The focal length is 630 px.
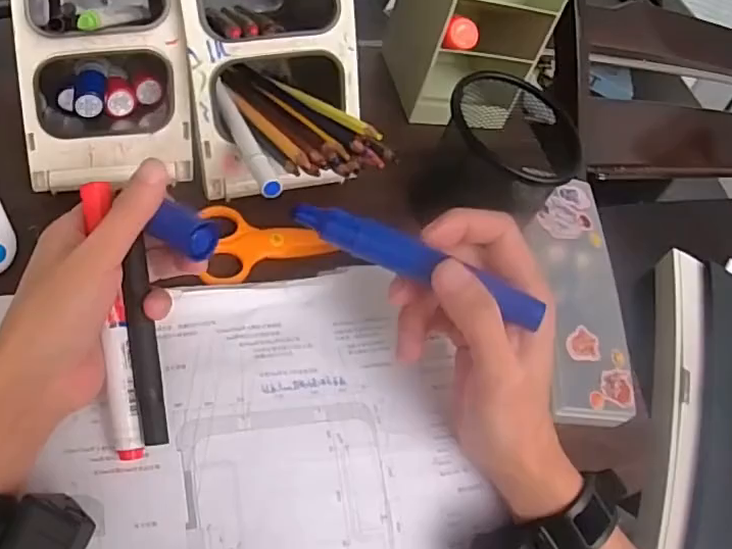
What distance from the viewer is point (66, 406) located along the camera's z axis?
257 millimetres

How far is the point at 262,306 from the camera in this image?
35.2 centimetres

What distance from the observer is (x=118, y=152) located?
1.178 ft

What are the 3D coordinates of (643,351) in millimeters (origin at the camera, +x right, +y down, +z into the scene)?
(284, 65, 581)

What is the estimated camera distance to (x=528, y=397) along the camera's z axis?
10.93 inches

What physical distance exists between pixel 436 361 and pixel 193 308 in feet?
0.470

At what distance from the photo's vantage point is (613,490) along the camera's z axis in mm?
313

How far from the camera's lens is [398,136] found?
18.75 inches

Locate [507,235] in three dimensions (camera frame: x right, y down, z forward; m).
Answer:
(0.068, -0.019, 0.292)

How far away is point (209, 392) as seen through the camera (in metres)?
0.319

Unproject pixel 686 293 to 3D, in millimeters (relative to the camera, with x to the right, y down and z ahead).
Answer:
(325, 9, 564)

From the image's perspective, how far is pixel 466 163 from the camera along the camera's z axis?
375 millimetres

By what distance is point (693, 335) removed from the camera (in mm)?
538

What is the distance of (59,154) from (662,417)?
20.06 inches
